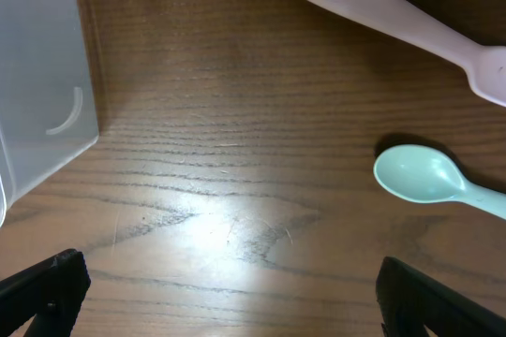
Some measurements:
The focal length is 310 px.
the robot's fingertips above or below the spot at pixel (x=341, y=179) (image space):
below
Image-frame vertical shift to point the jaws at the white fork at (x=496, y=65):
up
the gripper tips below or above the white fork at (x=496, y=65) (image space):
below
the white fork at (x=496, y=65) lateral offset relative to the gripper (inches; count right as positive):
5.4
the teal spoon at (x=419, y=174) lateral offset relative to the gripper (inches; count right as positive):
4.4
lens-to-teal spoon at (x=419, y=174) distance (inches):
6.9
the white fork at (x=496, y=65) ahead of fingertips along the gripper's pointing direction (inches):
3.6
